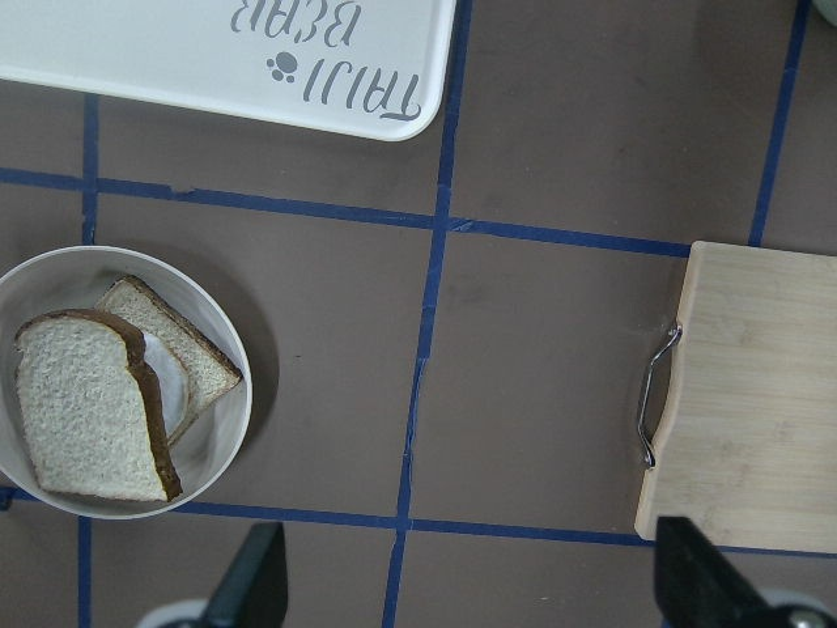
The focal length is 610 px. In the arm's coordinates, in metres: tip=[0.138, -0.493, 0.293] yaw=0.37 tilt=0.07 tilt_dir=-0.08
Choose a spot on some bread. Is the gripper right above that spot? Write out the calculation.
Bread: pixel (88, 389)
Going straight down, the gripper lands at: (413, 336)
Gap right in the picture ≈ -0.218 m
Gap up in the picture ≈ -0.020 m
Picture right, in the arm's axes = (cos(yaw), sin(yaw)) = (cos(0.37), sin(0.37)) = (0.932, 0.362)
Picture up, in the arm's axes = (-sin(yaw), cos(yaw)) = (-0.362, 0.932)
Move = gap right · picture right + gap up · picture up = -0.218 · (0.932, 0.362) + (-0.020) · (-0.362, 0.932) = (-0.196, -0.098) m
Goal = tip + move = (0.138, -0.493) + (-0.196, -0.098) = (-0.058, -0.591) m
Distance to move = √((-0.196)² + (-0.098)²) = 0.219 m
Lined up (within 0.02 m)? 0.219 ≥ 0.02, so no
